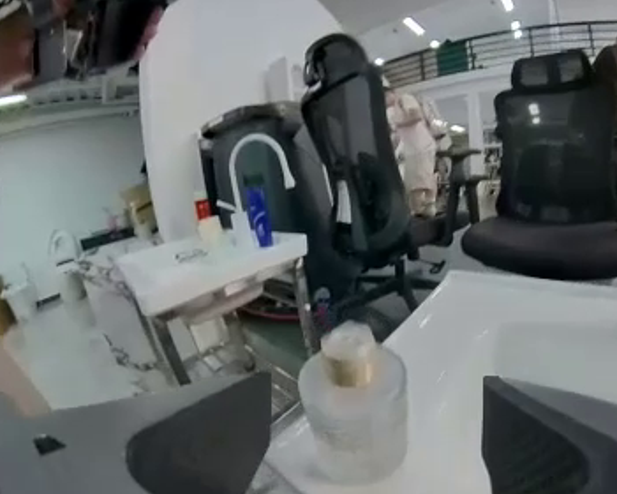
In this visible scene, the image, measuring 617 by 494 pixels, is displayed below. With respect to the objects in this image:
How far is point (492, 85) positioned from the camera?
4.158 meters

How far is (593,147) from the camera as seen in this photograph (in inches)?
23.36

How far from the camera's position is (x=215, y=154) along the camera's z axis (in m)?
1.391

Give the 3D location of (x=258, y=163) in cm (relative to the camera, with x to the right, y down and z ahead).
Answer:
(-24.0, -38.6, 123.0)

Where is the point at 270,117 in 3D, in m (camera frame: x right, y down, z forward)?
(-0.188, -0.585, 1.165)

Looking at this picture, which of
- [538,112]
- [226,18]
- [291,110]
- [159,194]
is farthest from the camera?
[226,18]

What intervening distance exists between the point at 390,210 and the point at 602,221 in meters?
0.832

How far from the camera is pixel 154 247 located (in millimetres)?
1168

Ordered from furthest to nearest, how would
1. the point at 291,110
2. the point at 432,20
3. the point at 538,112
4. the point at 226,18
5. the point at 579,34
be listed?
the point at 432,20 > the point at 579,34 > the point at 226,18 > the point at 291,110 > the point at 538,112

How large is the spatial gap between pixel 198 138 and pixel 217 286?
105.4 cm

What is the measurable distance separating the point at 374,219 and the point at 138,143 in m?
4.875

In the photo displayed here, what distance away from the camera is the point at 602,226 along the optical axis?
0.545 meters

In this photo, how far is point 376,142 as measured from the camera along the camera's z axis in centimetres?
81.6

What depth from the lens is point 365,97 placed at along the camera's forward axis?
2.487ft

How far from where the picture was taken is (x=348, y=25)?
5.557 metres

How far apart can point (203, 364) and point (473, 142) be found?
20.377 feet

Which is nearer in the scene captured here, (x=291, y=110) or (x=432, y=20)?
(x=291, y=110)

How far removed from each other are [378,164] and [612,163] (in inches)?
35.49

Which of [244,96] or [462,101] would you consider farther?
[462,101]

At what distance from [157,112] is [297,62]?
1.833 metres

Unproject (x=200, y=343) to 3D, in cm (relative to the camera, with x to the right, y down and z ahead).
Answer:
(-69.0, 58.8, 161.6)

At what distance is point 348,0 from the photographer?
4.845 m
